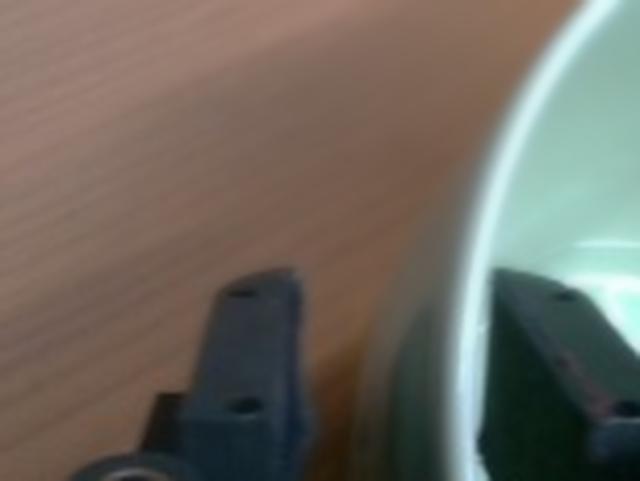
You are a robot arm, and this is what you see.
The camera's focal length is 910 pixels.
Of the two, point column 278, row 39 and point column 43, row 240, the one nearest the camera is point column 43, row 240.
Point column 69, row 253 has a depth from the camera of 12.4 cm.
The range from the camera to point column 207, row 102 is 13.8 cm.
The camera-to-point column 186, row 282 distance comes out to 12.9 cm.
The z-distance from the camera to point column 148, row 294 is 12.7 cm.
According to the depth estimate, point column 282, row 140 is 14.2 cm from the camera.
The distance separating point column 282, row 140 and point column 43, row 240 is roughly 4.0 cm.
